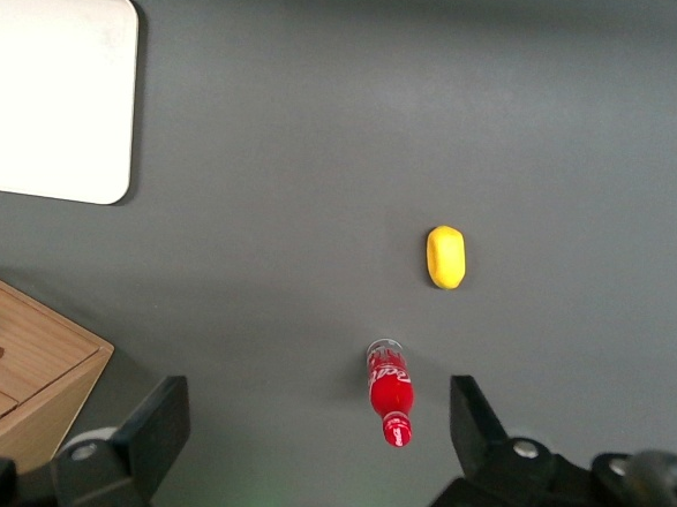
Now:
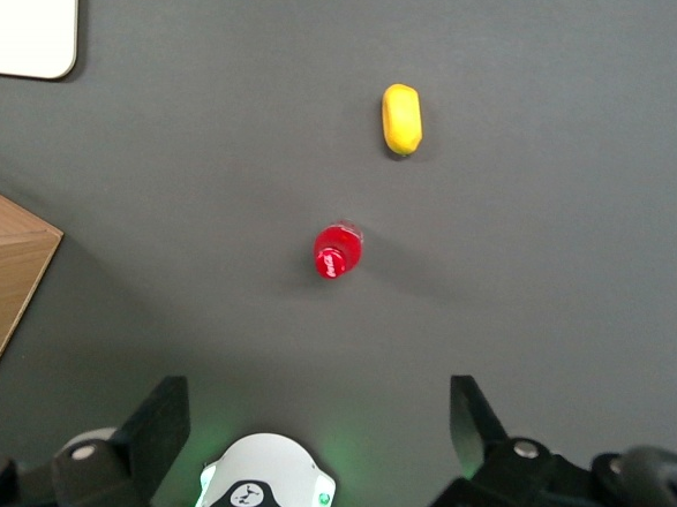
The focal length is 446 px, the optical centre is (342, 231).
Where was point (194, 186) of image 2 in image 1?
[244, 307]
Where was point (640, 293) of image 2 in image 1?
[651, 409]
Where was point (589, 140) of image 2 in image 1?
[614, 276]
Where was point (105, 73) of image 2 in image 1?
[158, 198]
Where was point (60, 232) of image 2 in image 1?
[111, 346]
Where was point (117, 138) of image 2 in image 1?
[168, 260]
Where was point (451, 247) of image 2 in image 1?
[484, 367]
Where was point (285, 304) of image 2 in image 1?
[327, 415]
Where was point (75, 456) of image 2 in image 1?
on the gripper
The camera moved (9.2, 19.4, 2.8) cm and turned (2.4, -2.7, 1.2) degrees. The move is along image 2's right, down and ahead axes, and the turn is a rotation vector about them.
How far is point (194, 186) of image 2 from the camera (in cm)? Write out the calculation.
Match in image 1: (244, 307)
Lens distortion: small
Without the rotation = (244, 307) rotated by (-2.4, 2.7, -1.2) degrees = (267, 327)
Shift in y = 327 - 186 = 141 px
Pixels from centre = 327 - 231 = 96 px
Depth = (focal length · move down - pixels from centre · move ahead) / shift = (446 · 19.4 - 96 · 2.8) / 141 = (8652.4 - 268.8) / 141 = 8383.6 / 141 = 59.5 cm
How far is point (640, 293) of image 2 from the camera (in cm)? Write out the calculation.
Match in image 1: (651, 409)
Lens distortion: small
Without the rotation = (651, 409) rotated by (-2.4, 2.7, -1.2) degrees = (693, 431)
Shift in y = 431 - 293 = 138 px
Pixels from centre = 431 - 231 = 200 px
Depth = (focal length · move down - pixels from centre · move ahead) / shift = (446 · 19.4 - 200 · 2.8) / 138 = (8652.4 - 560) / 138 = 8092.4 / 138 = 58.6 cm
